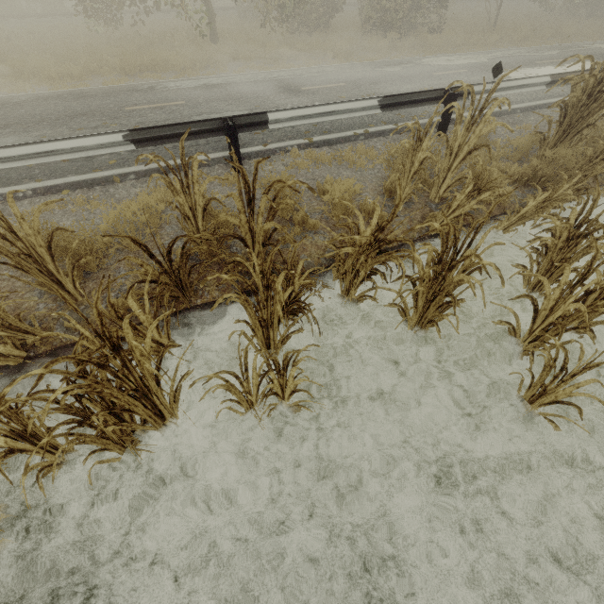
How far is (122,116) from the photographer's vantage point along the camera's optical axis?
759 centimetres

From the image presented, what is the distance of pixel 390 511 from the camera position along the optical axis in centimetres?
271

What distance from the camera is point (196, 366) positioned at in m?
3.63

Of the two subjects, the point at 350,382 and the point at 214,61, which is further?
the point at 214,61

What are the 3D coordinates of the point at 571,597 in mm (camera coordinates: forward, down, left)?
(2342, 2294, -2089)

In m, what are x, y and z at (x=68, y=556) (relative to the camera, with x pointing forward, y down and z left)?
(2.46, 2.08, 1.91)

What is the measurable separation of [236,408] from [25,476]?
1.76m

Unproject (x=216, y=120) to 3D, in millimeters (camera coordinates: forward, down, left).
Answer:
(5508, -3313, 1558)

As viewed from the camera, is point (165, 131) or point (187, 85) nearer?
point (165, 131)

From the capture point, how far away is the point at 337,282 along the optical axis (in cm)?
440

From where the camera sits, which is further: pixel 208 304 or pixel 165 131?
pixel 165 131

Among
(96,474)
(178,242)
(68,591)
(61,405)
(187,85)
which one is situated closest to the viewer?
(61,405)

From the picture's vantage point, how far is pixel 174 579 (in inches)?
93.7

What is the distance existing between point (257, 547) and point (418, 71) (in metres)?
14.3

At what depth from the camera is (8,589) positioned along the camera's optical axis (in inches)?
91.7

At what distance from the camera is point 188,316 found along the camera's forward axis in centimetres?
385

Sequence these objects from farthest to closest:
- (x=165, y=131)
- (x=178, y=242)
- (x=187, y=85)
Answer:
(x=187, y=85)
(x=165, y=131)
(x=178, y=242)

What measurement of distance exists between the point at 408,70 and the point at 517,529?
45.2 feet

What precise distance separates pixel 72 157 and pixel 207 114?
386 centimetres

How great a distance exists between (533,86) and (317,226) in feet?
25.6

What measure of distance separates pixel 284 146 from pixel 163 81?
731cm

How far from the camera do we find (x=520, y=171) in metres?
5.63

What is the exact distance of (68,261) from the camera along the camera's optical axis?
10.9ft
